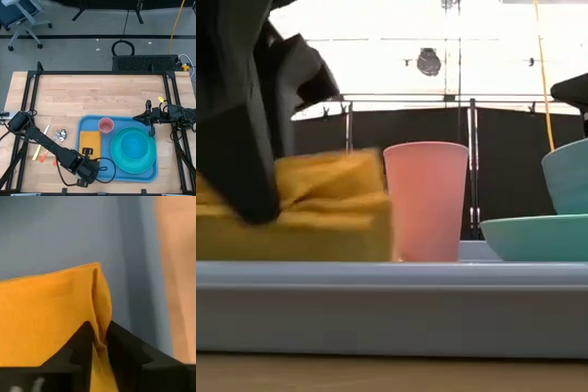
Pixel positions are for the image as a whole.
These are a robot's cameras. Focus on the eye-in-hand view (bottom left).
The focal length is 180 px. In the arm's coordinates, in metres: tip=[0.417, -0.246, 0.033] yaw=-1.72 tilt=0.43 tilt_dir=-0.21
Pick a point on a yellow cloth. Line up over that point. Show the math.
Yellow cloth: pixel (97, 299)
Going straight down, the gripper lands at: (97, 326)
Gap right in the image ≈ 0.001 m
Gap up in the image ≈ 0.016 m
Image right, in the arm's axes = (cos(yaw), sin(yaw)) = (cos(-1.72), sin(-1.72)) = (-0.149, -0.989)
Image up, in the arm's axes = (-sin(yaw), cos(yaw)) = (0.989, -0.149)
Move = gap right × image right + gap up × image up = 0.001 × (-0.149, -0.989) + 0.016 × (0.989, -0.149) = (0.016, -0.003) m
Target = tip + move = (0.417, -0.246) + (0.016, -0.003) = (0.433, -0.249) m
Distance to move = √(0.016² + (-0.003)²) = 0.016 m
Already lined up (within 0.02 m)? 0.016 < 0.02, so yes
